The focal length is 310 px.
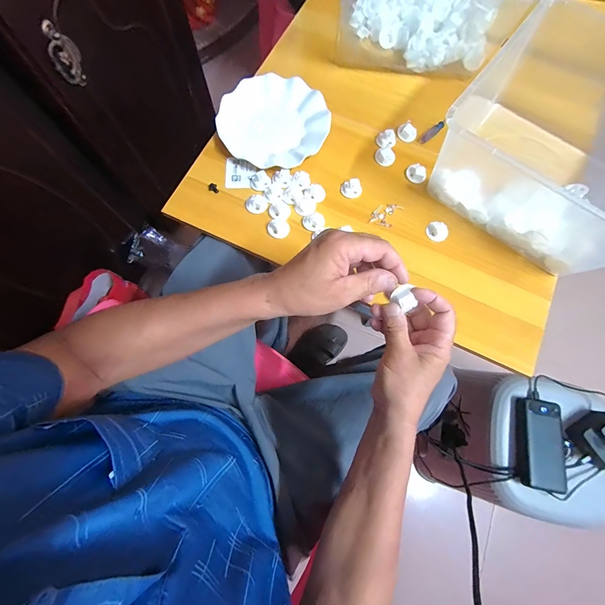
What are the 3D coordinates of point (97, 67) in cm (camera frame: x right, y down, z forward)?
(-37.9, -43.4, 56.7)

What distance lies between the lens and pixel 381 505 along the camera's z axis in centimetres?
30.7

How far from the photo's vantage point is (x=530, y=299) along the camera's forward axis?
0.449 metres

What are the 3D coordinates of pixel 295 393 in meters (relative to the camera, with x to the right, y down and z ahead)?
(-0.012, 0.156, 0.527)

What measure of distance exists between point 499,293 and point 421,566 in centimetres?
91.8

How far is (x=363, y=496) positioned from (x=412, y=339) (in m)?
0.171

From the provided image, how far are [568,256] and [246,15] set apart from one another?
146.3 cm

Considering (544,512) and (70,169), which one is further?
(70,169)

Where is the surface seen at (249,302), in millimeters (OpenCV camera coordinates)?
(-50, 0, 288)

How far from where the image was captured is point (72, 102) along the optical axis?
0.568 metres

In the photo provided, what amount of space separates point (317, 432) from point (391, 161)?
17.91 inches

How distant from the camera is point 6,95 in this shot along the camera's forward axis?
45.2 cm

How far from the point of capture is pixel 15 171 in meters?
0.557

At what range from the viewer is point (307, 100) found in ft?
1.739

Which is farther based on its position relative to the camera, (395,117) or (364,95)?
(364,95)

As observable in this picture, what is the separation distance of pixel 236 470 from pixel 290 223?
34.7 centimetres

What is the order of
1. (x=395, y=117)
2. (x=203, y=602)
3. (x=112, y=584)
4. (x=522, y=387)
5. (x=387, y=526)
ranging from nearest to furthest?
(x=112, y=584) → (x=203, y=602) → (x=387, y=526) → (x=395, y=117) → (x=522, y=387)

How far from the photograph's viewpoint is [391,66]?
59.4 centimetres

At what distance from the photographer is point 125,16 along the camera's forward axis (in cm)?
56.5

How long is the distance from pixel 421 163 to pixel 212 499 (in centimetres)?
56.0

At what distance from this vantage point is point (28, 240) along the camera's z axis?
0.698 m

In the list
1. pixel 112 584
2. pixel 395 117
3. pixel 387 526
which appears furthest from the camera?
pixel 395 117
